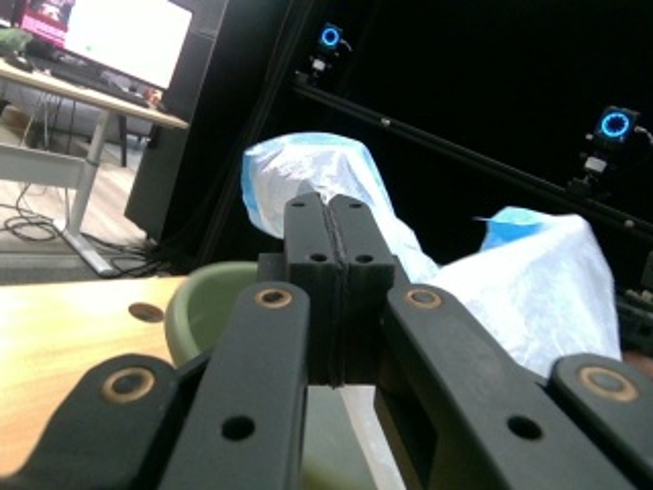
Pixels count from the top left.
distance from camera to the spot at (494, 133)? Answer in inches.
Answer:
around 52.1 in
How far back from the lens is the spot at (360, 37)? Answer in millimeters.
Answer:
around 1624 mm
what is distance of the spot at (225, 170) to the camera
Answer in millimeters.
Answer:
around 1826 mm
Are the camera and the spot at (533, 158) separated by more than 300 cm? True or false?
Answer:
false
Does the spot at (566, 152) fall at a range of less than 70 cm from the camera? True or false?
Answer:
false
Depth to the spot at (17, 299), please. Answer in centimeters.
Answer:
around 47.9 cm
